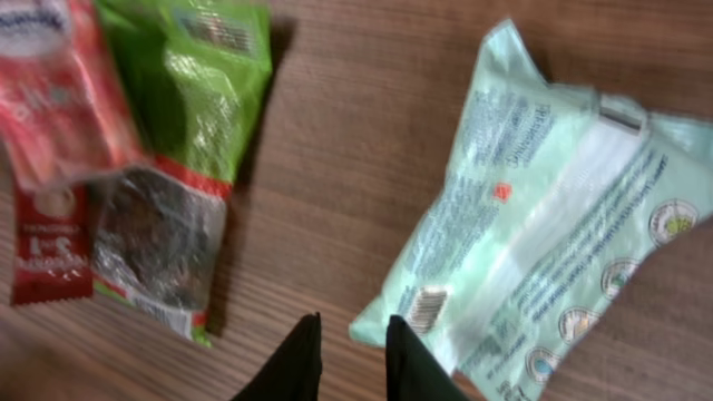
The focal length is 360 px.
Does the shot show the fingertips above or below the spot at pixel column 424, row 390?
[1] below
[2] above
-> [2]
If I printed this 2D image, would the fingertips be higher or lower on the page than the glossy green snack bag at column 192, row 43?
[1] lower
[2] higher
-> [1]
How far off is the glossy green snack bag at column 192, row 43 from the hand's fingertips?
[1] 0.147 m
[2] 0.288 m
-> [1]
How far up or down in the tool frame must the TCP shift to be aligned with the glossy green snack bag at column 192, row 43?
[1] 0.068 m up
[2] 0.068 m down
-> [1]
